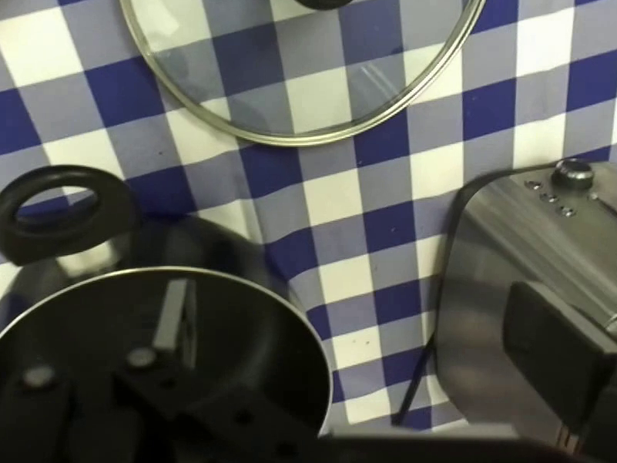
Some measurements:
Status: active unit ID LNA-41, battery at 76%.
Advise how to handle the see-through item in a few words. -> Lift gently by its knob; avoid knocks.
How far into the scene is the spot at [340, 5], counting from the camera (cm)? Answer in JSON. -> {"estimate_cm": 34.2}
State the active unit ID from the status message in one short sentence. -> The active unit ID is LNA-41.
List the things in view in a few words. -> Pot, clear lid, silver appliance, checkered cloth, gripper parts.
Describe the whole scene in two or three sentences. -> A dark pot with a black loop handle sits on a blue and white checkered cloth, with a clear, metal-rimmed lid lying above it. A silver metal appliance with a knob and small buttons stands on the right. Dark gripper parts reach in from the bottom of the view.
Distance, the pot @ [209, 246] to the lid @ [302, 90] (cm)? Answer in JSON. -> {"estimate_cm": 13.0}
